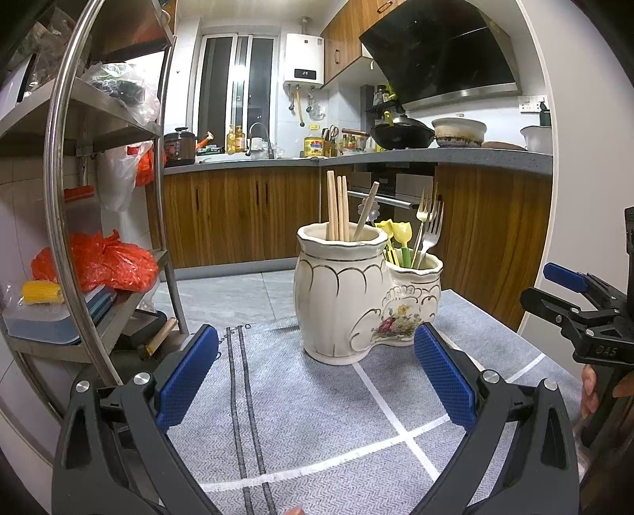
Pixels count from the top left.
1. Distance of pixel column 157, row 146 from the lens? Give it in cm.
Maybe 62.4 cm.
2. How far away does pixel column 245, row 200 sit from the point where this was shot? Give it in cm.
I'd estimate 153.5 cm.
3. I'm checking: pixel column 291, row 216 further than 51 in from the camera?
Yes.
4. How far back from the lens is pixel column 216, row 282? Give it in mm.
The depth is 1575 mm.
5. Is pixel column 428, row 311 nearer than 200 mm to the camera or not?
No.
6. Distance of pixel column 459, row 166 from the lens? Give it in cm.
55.7 cm from the camera.
